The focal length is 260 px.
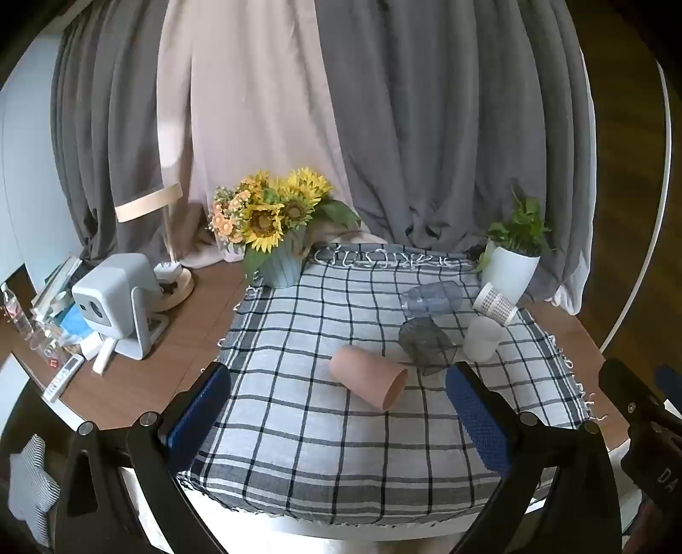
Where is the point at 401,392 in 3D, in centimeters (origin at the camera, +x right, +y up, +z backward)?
(10.0, -16.4, -38.5)

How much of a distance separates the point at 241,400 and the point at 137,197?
20.51 inches

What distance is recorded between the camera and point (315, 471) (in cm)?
28.1

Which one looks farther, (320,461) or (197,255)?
(197,255)

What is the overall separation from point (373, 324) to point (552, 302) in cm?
54.4

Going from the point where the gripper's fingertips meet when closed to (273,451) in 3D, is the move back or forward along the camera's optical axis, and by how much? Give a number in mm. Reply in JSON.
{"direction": "forward", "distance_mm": 172}

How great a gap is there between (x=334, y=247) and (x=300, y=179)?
231 millimetres

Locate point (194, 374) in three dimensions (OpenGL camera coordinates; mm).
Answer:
(-263, -156, -409)

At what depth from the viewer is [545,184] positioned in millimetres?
456

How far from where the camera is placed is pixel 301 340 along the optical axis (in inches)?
19.05

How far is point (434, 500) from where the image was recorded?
0.235m

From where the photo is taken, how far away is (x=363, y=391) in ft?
1.131

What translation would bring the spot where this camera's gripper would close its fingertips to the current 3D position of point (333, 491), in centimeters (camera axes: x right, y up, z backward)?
(-0.6, -21.9, -12.6)

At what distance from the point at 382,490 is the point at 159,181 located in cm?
93.3

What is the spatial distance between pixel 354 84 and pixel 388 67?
0.092 meters

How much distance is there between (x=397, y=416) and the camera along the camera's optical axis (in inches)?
13.80

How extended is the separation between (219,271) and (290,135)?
431 millimetres

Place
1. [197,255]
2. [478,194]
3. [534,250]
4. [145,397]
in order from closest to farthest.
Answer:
[145,397] < [534,250] < [478,194] < [197,255]

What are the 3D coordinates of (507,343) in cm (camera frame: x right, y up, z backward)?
(35.4, -11.3, -45.6)

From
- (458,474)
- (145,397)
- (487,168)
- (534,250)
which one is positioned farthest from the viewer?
(487,168)

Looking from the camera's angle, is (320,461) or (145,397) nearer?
(320,461)

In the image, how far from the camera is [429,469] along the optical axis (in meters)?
0.273

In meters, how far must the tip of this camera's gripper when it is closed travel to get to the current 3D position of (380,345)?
0.357

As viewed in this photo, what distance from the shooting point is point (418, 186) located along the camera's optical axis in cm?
59.7

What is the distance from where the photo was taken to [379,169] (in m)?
0.580

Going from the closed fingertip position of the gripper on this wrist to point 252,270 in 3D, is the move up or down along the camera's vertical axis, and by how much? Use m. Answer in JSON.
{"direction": "up", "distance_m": 0.070}
